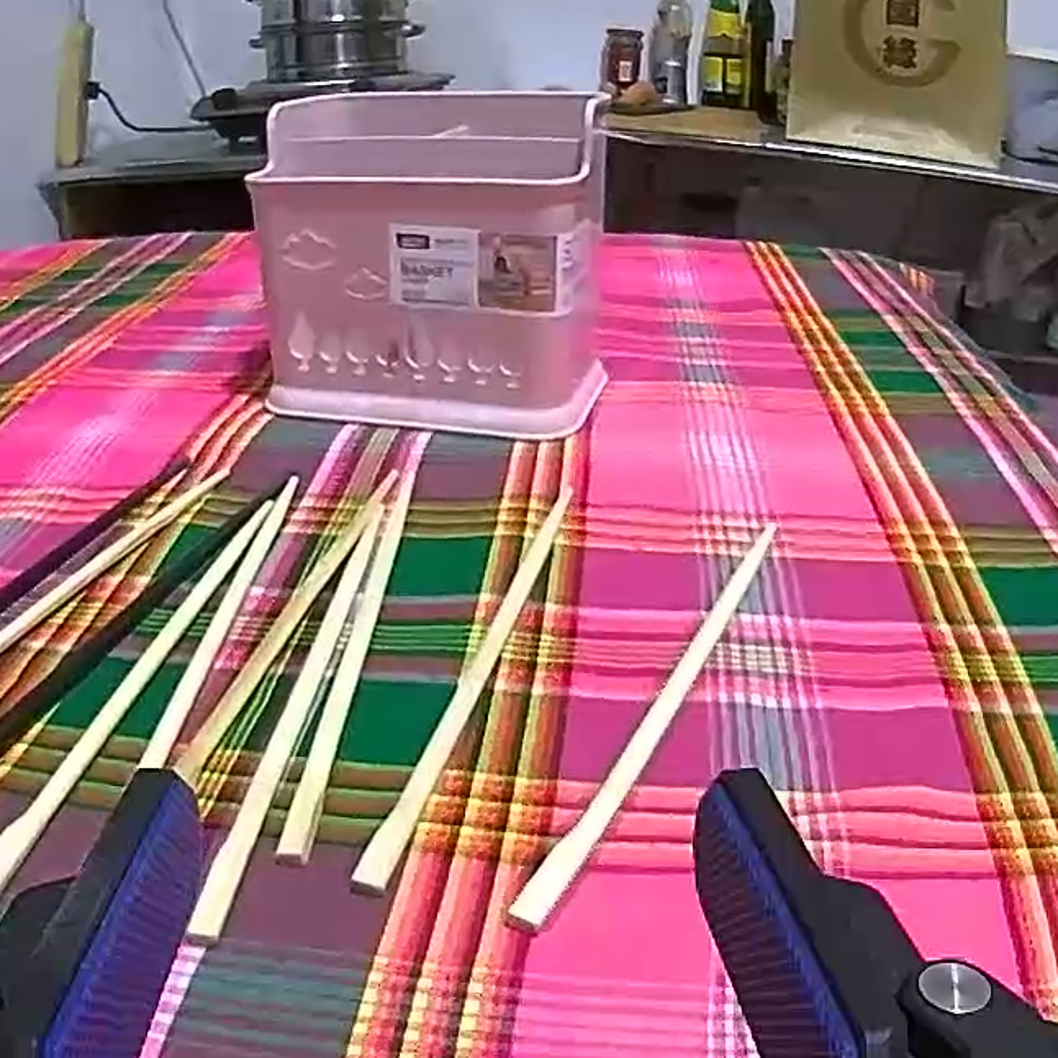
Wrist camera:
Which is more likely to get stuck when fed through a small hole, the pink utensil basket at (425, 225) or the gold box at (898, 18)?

the gold box

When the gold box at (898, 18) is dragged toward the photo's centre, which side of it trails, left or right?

right

